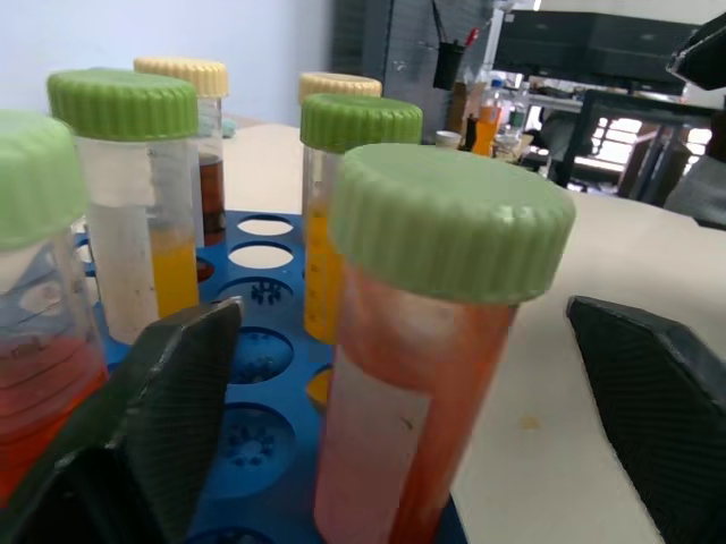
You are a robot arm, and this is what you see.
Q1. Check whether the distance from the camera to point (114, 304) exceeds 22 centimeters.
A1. no

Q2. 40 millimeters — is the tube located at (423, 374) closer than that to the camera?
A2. no

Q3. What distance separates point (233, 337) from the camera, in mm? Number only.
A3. 92

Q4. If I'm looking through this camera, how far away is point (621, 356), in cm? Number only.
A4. 7.8

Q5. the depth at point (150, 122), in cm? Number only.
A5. 10.9

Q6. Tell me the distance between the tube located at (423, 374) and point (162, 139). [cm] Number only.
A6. 9.0

